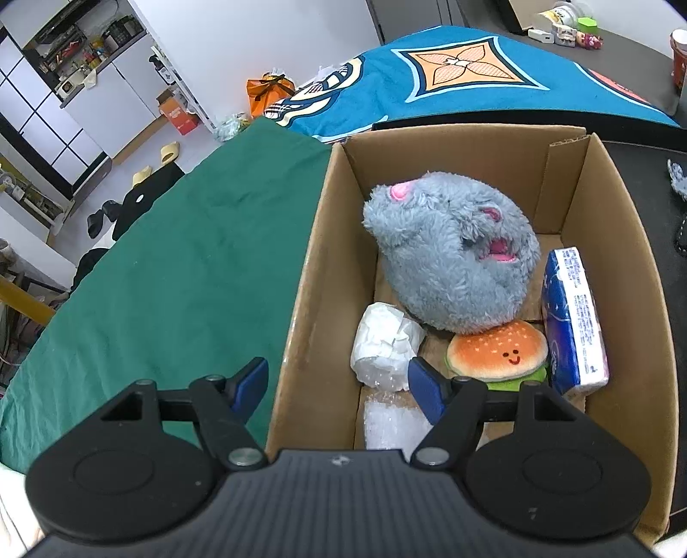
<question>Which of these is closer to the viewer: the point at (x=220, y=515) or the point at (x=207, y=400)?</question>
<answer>point at (x=220, y=515)</answer>
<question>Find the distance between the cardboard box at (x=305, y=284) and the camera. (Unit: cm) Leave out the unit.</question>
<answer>12.6</answer>
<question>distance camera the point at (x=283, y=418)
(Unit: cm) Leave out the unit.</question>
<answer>10.4</answer>
